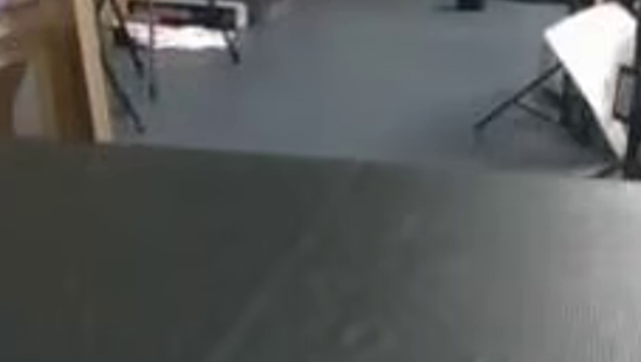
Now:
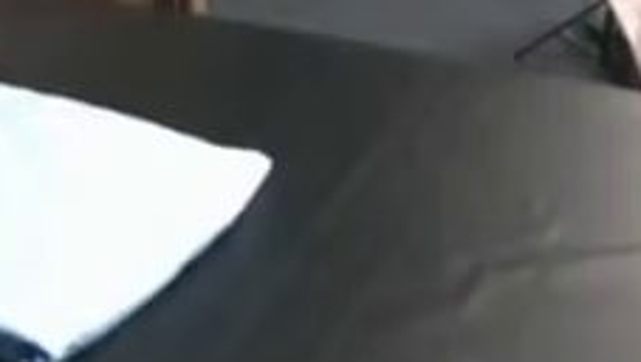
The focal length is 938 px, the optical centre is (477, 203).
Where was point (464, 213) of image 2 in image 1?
out of view
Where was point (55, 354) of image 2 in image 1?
out of view
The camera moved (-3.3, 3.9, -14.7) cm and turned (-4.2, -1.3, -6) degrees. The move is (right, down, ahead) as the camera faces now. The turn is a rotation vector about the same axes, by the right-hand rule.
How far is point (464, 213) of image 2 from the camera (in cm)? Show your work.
Match in image 1: out of view, so can't triangulate
Depth by eye: about 53.1 cm
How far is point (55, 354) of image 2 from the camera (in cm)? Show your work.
Match in image 1: out of view, so can't triangulate
Depth by eye: about 35.1 cm
